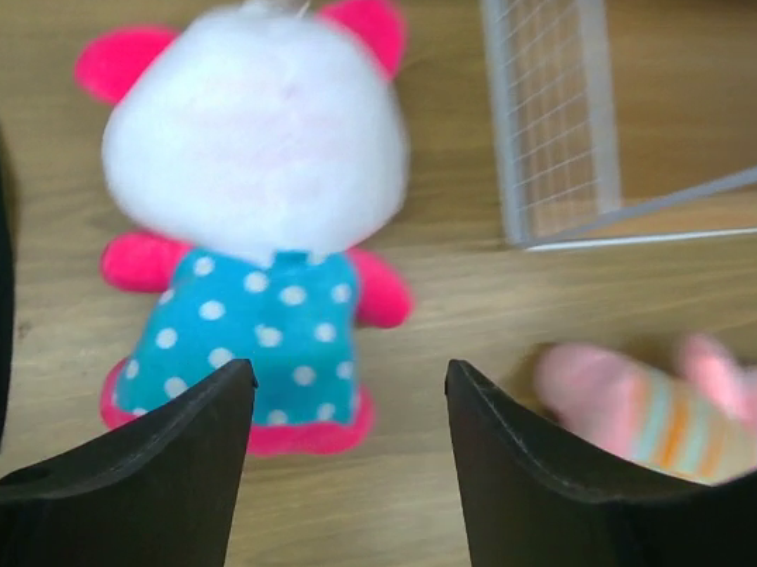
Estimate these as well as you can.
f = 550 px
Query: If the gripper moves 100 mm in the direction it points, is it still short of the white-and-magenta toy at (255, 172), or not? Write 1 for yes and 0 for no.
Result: 0
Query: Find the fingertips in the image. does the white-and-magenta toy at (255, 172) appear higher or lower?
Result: higher
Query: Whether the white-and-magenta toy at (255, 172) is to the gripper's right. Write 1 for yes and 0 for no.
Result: 0
